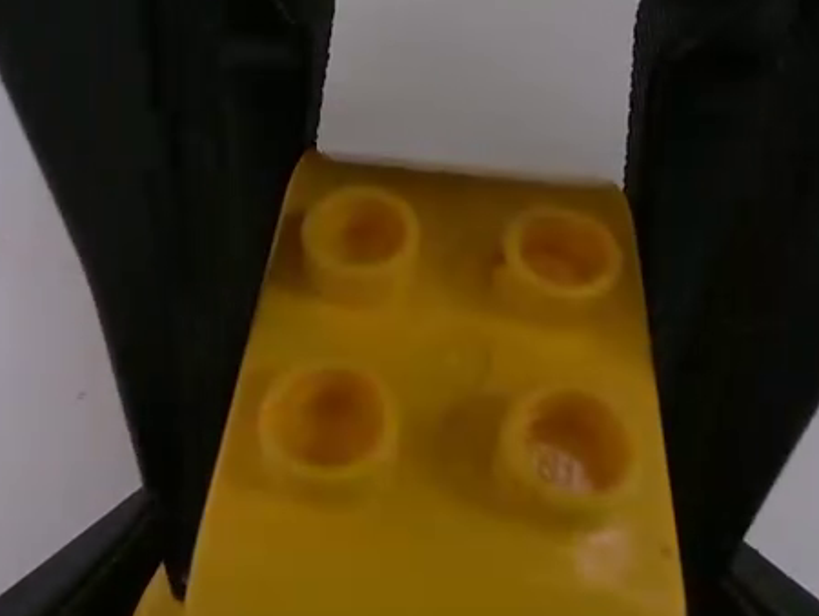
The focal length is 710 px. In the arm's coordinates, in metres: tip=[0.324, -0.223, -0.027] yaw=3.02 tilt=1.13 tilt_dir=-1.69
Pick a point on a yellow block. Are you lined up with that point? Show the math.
Yellow block: at (461, 441)
Where the gripper would land if it went straight down: (399, 522)
Error right in the picture ~ 0.005 m
Error up in the picture ~ -0.009 m (as if seen from straight overhead; perspective puts the point's pixel above the landing spot)
Picture right, in the arm's axes = (cos(yaw), sin(yaw)) = (cos(3.02), sin(3.02)) = (-0.993, 0.121)
Picture up, in the arm's axes = (-sin(yaw), cos(yaw)) = (-0.121, -0.993)
Move = error right * picture right + error up * picture up = 0.005 * (-0.993, 0.121) + (-0.009) * (-0.121, -0.993) = (-0.004, 0.010) m
Target = tip + move = (0.324, -0.223) + (-0.004, 0.010) = (0.320, -0.213) m
Distance to move = sqrt((-0.004)**2 + 0.010**2) = 0.011 m
Lined up (within 0.02 m)? 0.011 < 0.02, so yes
